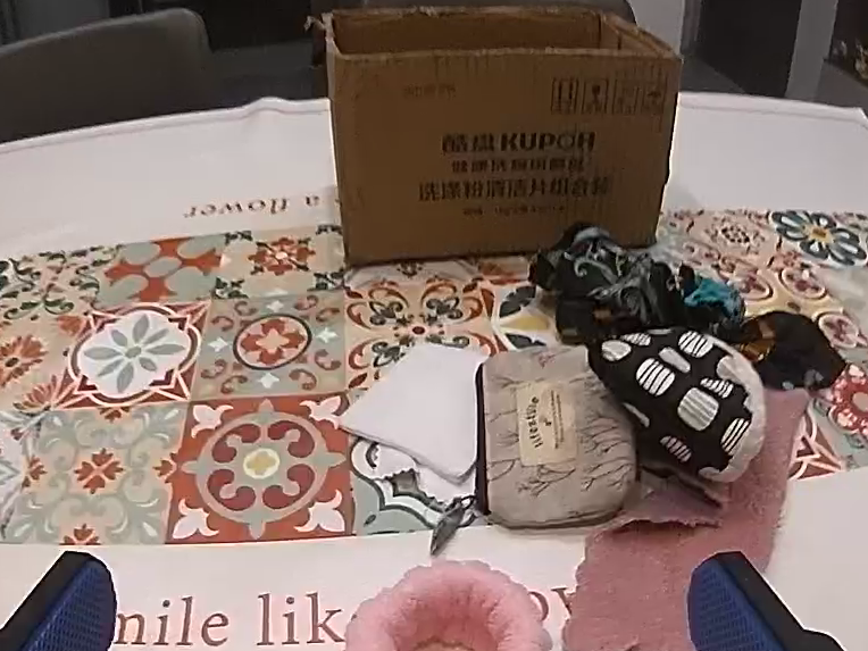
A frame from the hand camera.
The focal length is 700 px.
To fit around the grey pouch, the fingers should spread eight centimetres.
The distance from the camera to the cardboard box at (481, 127) is forty-three centimetres.
The grey pouch is at a depth of thirty-four centimetres.
